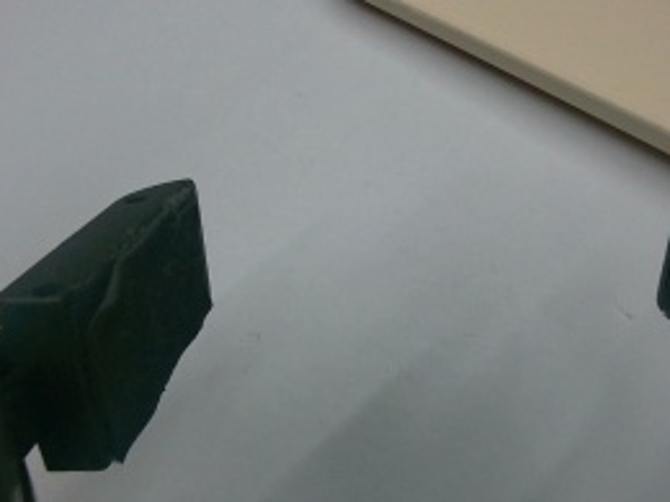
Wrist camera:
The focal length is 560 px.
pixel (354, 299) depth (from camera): 14.4 cm.
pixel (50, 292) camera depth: 7.0 cm.
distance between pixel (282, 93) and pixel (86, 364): 14.6 cm.
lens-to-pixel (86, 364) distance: 7.2 cm.
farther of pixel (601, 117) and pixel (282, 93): Pixel (282, 93).
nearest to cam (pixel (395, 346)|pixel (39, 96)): Pixel (395, 346).
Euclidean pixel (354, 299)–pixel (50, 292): 8.4 cm.
